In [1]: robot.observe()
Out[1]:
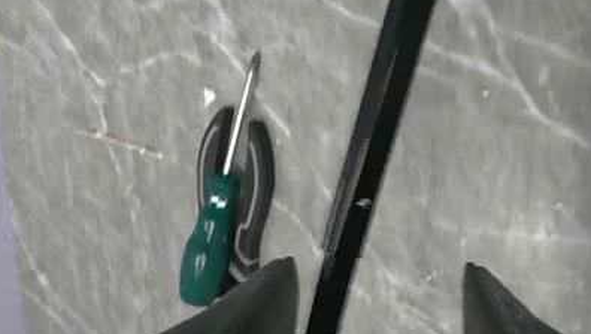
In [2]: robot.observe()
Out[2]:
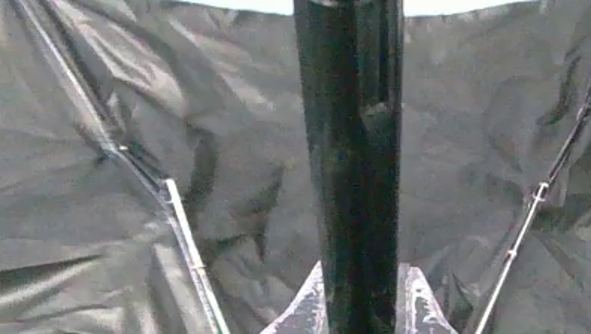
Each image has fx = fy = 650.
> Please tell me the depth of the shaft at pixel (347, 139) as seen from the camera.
About 2.7 inches from the camera.
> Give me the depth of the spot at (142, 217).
Roughly 15.1 inches from the viewpoint.
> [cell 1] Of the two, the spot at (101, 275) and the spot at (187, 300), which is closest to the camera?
The spot at (187, 300) sits closer.
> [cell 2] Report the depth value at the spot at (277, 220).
The camera is 14.9 inches from the spot at (277, 220).
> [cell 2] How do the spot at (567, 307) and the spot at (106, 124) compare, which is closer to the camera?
Should be the spot at (567, 307).
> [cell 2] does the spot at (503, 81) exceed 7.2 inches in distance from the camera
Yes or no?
yes
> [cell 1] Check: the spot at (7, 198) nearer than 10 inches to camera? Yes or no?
no
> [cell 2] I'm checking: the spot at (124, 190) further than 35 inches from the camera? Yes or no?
no
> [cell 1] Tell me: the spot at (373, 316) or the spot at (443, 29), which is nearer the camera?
That would be the spot at (443, 29).
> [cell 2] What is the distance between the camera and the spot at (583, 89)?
Around 16.5 inches.
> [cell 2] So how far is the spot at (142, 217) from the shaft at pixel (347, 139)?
Best guess: 13.0 inches.
